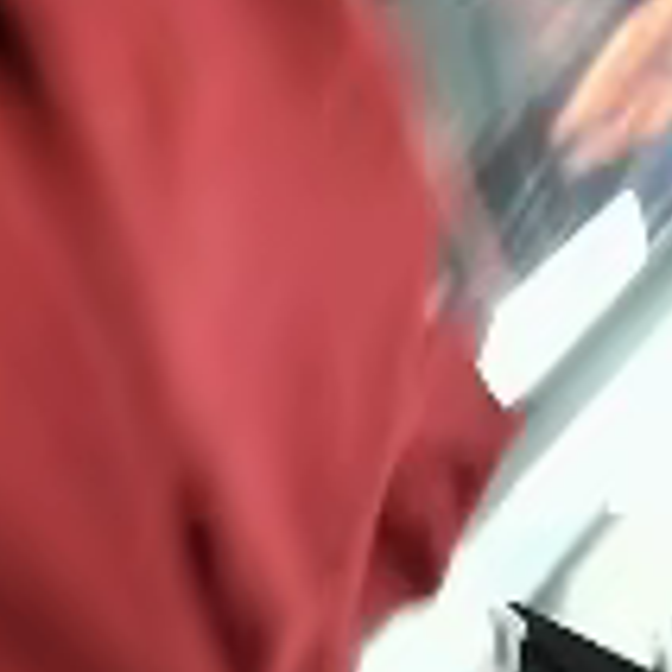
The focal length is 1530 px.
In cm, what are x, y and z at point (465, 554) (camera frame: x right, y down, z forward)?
(4.9, 8.3, 58.1)

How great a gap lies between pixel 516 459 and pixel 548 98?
0.478 ft

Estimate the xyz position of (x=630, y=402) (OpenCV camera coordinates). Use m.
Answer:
(0.125, 0.029, 0.666)

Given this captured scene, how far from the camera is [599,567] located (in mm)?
648

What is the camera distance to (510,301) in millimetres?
620

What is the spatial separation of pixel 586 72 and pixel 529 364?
12.4cm

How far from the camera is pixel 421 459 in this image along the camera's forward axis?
0.541 metres

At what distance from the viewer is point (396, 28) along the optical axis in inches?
21.89

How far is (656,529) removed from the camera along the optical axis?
2.227 ft

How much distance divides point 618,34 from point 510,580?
0.236m

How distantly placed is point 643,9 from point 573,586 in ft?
0.818

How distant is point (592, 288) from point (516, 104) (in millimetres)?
94

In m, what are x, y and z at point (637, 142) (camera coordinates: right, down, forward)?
(0.129, -0.083, 0.682)

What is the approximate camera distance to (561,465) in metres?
0.630

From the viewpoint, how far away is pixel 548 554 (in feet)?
2.039

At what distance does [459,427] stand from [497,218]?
9.6 centimetres

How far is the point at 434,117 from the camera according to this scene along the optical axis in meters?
0.575

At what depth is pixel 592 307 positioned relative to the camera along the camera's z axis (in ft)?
2.176
